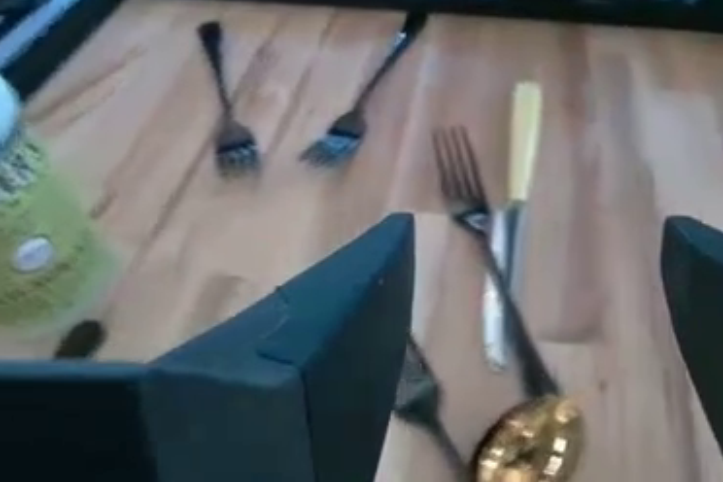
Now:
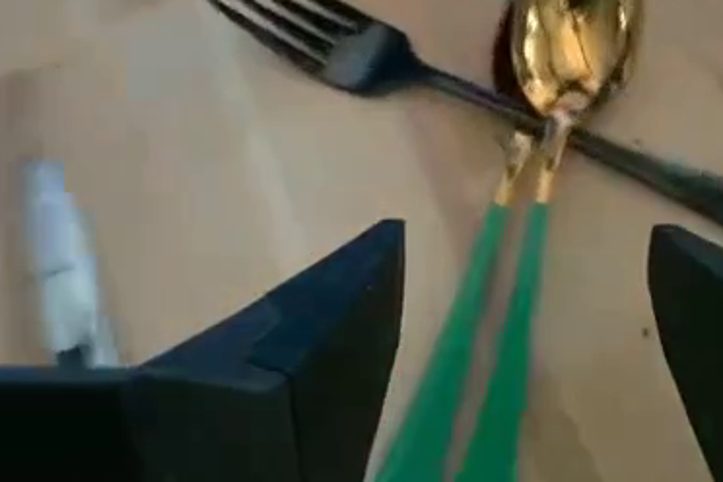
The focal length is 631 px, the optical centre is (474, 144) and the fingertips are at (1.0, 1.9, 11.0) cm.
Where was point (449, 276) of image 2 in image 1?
out of view
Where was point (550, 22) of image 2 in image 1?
[505, 463]
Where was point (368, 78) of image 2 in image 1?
[408, 406]
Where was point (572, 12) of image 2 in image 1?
[524, 461]
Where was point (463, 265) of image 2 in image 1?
out of view
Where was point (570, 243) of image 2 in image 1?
out of view
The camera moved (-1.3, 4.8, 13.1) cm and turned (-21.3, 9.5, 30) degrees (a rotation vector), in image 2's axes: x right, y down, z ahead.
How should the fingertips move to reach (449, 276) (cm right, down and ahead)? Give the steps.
In image 1: out of view, so can't triangulate
Depth ≈ 17.1 cm
Right of the camera = (x - centre x) × depth / focal length = (449 - 474) × 17.1 / 631 = -0.7 cm
Down from the camera = (y - centre y) × depth / focal length = (276 - 144) × 17.1 / 631 = 3.6 cm
Offset = (right, down, depth) - fingertips = (-0.7, 3.6, 17.1) - (1.0, 1.9, 11.0) = (-1.7, 1.7, 6.1) cm
Between the fingers? no
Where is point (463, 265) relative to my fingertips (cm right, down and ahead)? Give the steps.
In image 1: out of view, so can't triangulate
Depth ≈ 17.2 cm
Right of the camera = (x - centre x) × depth / focal length = (463 - 474) × 17.2 / 631 = -0.3 cm
Down from the camera = (y - centre y) × depth / focal length = (265 - 144) × 17.2 / 631 = 3.3 cm
Offset = (right, down, depth) - fingertips = (-0.3, 3.3, 17.2) - (1.0, 1.9, 11.0) = (-1.3, 1.4, 6.2) cm
Between the fingers? no
